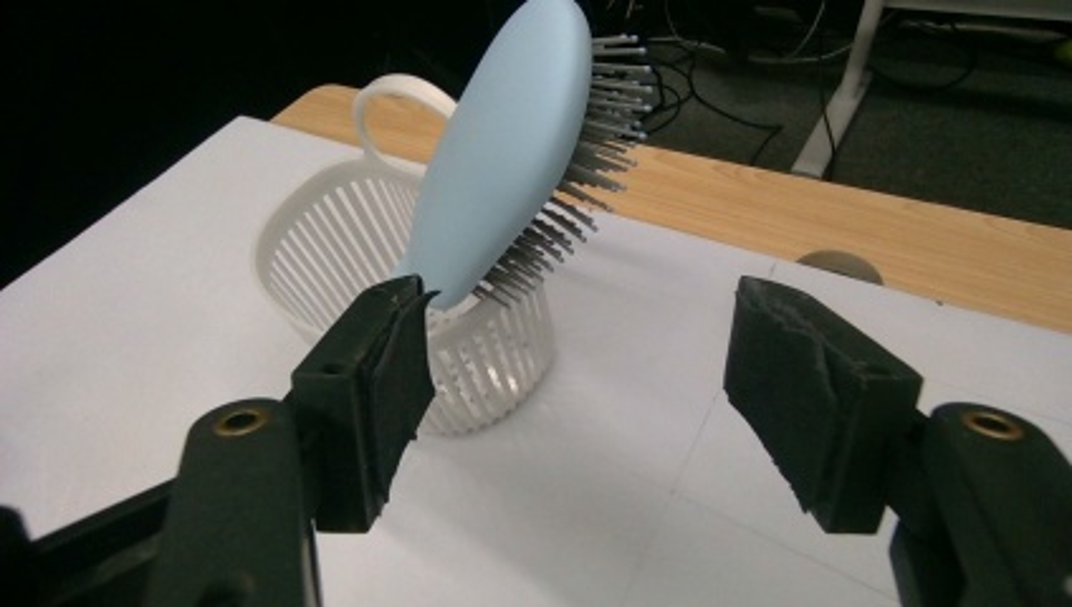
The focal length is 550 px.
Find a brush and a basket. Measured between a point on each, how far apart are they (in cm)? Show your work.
Brush: pixel (542, 132), depth ≈ 13.9 cm
Basket: pixel (332, 239), depth ≈ 29.4 cm
Offset across the image ≈ 11.1 cm
Depth offset = 29.4 − 13.9 = 15.5 cm
Straight-line distance = √(offset across the image² + depth offset²) = √(11.1² + 15.5²) = 19.1 cm
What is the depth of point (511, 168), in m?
0.146
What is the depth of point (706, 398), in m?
0.265
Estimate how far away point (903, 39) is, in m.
1.595
